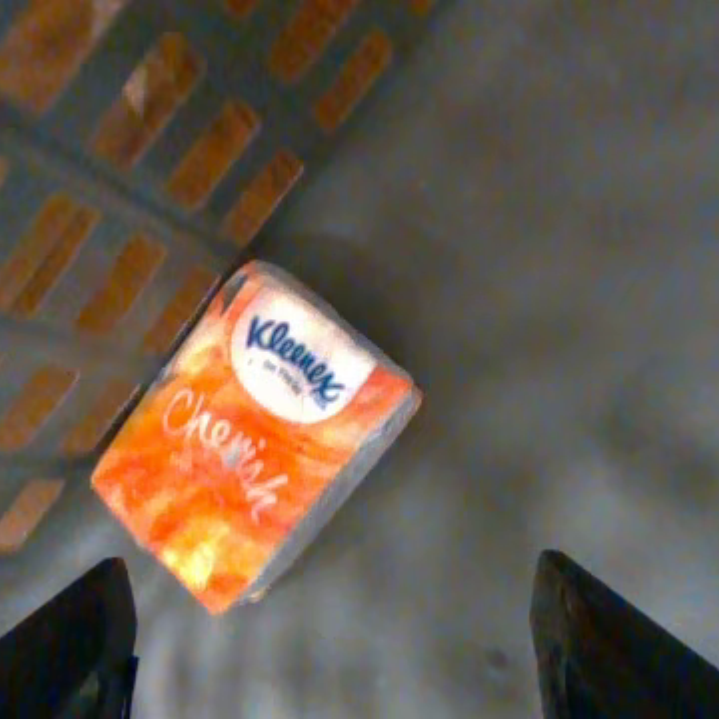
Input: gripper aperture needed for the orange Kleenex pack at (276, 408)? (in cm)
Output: 7.7cm.
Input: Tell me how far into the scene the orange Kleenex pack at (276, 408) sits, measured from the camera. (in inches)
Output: 6.3in.
